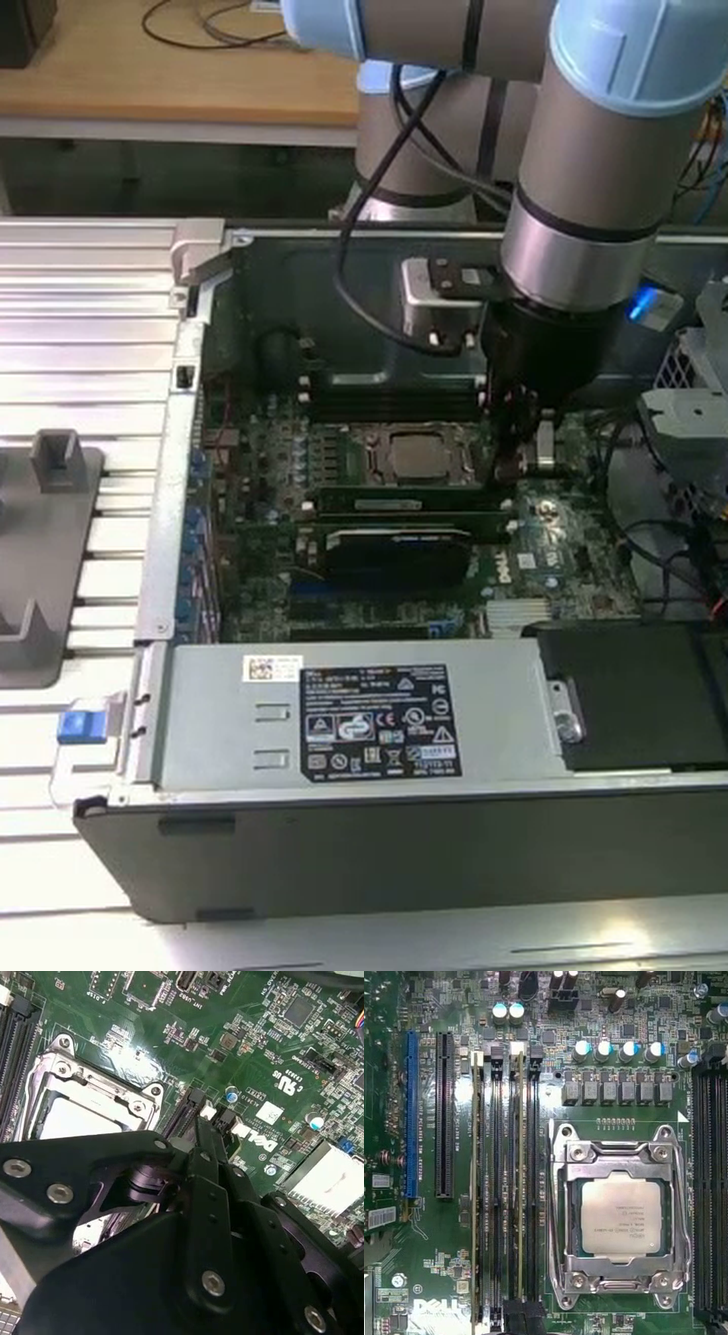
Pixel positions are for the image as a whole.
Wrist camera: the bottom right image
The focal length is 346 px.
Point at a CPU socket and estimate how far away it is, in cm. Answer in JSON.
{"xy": [622, 1218], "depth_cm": 18.5}
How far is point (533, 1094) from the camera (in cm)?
19.1
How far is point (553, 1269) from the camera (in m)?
0.189
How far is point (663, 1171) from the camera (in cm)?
18.7
